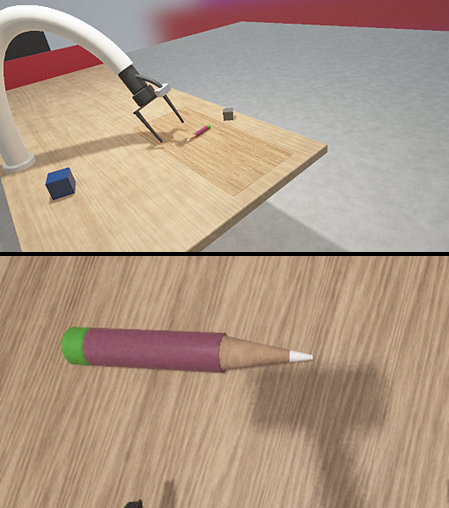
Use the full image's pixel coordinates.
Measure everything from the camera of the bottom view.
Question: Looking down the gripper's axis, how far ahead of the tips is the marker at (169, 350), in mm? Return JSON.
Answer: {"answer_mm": 45}

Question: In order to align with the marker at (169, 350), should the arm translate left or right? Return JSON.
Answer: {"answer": "left"}

